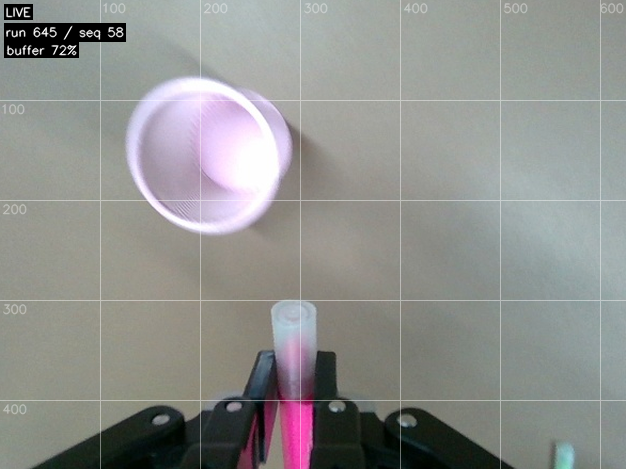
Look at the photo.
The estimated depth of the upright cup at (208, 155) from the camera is 0.325 m.
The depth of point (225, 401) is 0.121 m.
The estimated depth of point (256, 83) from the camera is 0.316 m.
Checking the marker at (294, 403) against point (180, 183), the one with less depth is the marker at (294, 403).
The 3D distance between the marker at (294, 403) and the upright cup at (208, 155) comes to 0.227 m.
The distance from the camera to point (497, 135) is 0.314 m.
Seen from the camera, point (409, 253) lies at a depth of 0.351 m.
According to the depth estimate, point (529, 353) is 0.372 m from the camera.
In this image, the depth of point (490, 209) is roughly 0.333 m.
